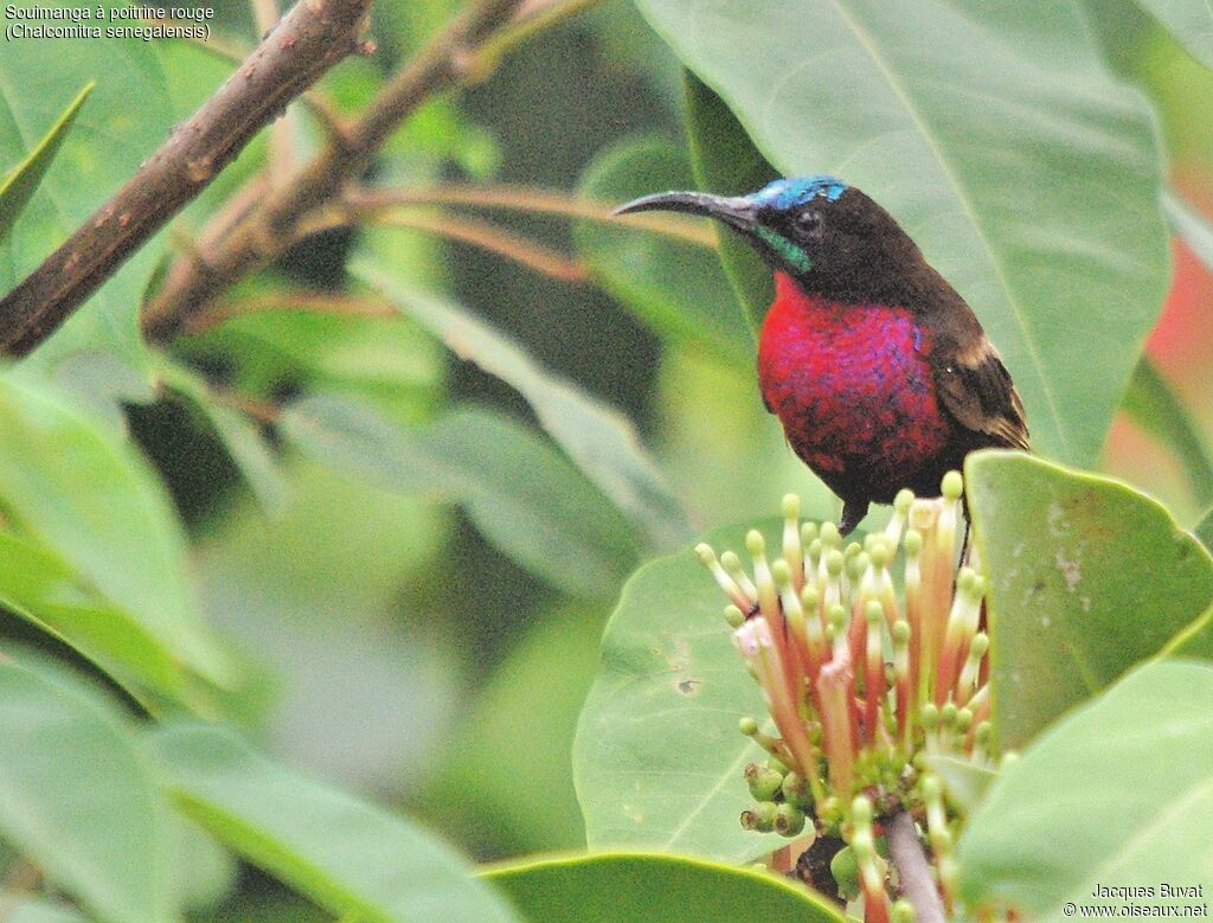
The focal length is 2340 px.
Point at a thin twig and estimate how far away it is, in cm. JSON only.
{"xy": [531, 205], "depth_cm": 52.3}
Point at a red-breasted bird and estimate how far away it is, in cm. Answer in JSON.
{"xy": [864, 344], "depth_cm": 50.2}
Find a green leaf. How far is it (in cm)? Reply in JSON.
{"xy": [483, 484], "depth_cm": 53.5}
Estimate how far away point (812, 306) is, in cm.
50.4
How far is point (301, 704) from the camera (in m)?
0.635
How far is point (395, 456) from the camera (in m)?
0.529
